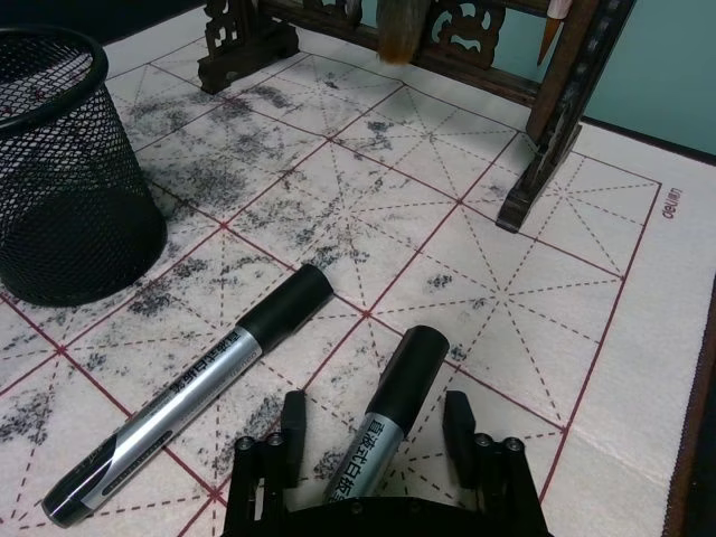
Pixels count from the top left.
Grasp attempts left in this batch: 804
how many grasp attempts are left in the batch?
804 grasp attempts
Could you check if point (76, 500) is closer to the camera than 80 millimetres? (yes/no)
no
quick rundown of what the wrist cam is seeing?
Two silver and black markers lie on a white mat with a red grid and dark ink stains, one of them between the black gripper fingers. A black mesh cup is on the left, and a dark carved wooden stand with brushes hanging from it is at the back.
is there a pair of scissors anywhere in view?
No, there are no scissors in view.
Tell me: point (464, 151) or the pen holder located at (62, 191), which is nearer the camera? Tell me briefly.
The nearer one is the pen holder located at (62, 191).
